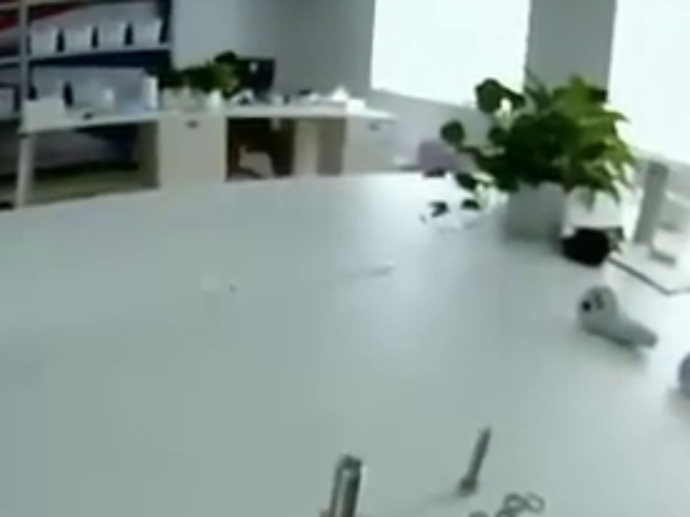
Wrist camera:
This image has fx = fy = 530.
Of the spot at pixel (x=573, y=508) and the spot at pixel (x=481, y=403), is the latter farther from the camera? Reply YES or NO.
YES
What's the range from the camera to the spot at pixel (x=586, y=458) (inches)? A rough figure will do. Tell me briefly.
Estimated at 17 inches.
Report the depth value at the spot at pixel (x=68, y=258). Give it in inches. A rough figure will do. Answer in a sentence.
Its depth is about 30 inches.
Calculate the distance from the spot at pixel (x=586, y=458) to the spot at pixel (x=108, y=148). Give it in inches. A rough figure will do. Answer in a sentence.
The distance is about 195 inches.
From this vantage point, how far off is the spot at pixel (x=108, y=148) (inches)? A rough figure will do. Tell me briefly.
Depth: 180 inches.
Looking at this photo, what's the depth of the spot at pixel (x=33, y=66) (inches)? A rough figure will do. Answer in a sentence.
That's 168 inches.
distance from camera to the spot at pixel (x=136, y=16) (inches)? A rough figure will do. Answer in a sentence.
The camera is 186 inches from the spot at pixel (x=136, y=16).
